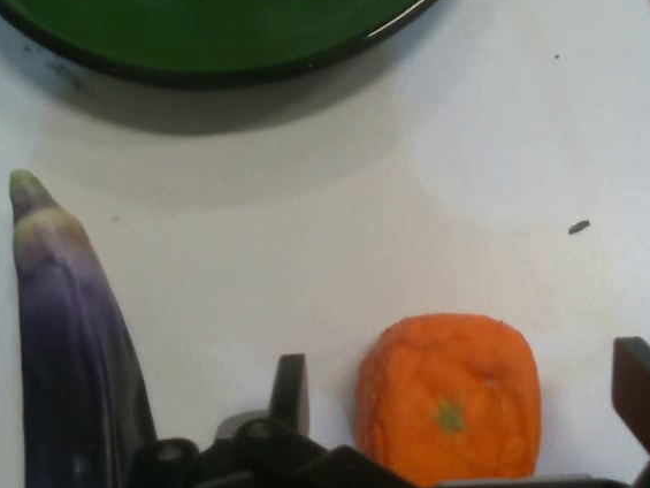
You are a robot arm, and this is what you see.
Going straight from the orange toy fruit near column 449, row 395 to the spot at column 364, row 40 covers 12.0 cm.
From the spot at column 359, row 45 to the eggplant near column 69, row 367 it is 14.0 cm.
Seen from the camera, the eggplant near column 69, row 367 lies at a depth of 21.3 cm.
